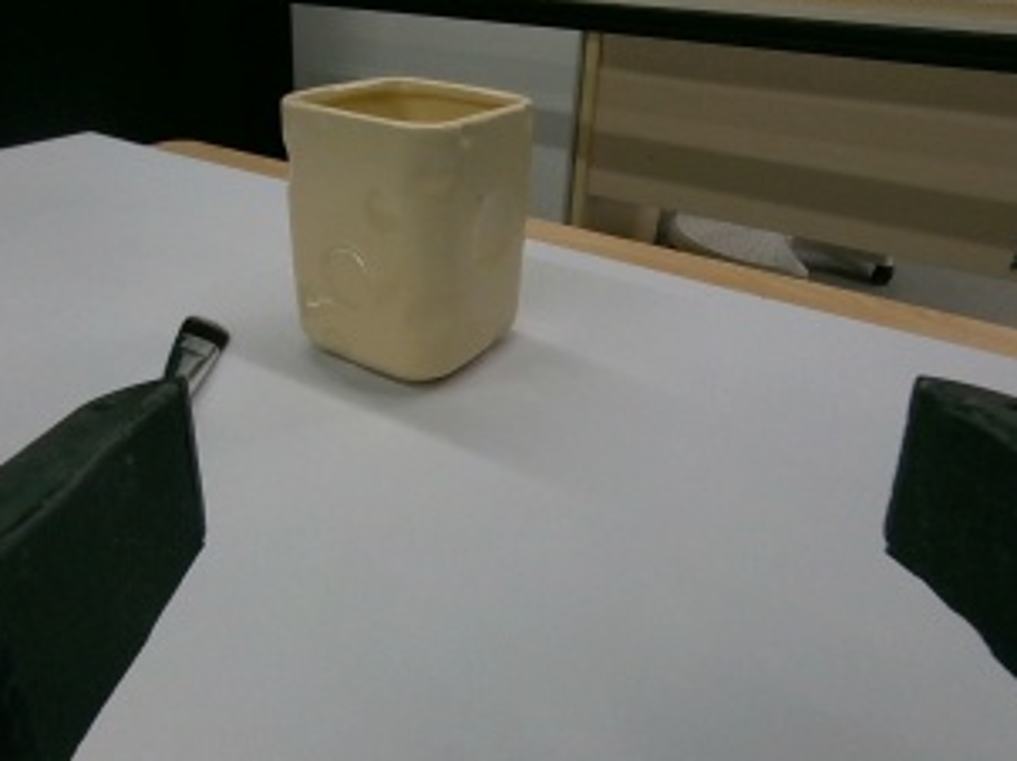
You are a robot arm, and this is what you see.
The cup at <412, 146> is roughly 3.8 inches across.
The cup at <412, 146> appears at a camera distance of 10.0 inches.
